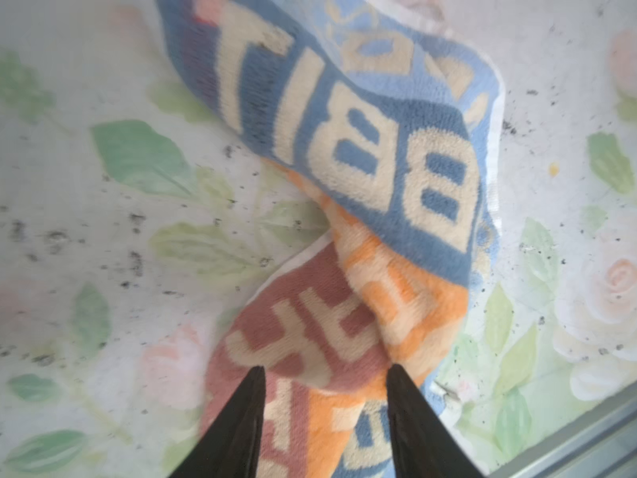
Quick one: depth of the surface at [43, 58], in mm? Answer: around 125 millimetres
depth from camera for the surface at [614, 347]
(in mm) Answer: around 193 millimetres
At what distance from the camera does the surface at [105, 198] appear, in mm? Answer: around 135 millimetres
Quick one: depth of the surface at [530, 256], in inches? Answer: around 6.9 inches
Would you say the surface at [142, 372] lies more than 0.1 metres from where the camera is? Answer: yes
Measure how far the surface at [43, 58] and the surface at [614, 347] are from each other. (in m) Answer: around 0.383 metres
